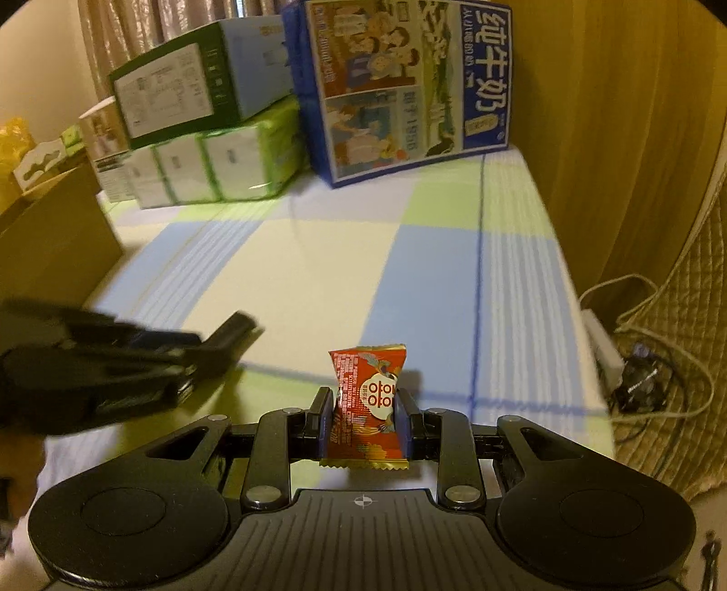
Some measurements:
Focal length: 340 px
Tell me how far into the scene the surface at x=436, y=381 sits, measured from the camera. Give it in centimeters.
19.6 centimeters

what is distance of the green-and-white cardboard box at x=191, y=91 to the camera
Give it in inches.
11.2 inches

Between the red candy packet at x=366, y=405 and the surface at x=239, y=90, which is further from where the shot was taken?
the surface at x=239, y=90

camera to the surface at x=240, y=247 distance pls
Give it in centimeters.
31.3 centimeters

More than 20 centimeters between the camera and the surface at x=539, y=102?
yes

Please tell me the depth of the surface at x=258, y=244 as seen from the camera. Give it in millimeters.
313 millimeters

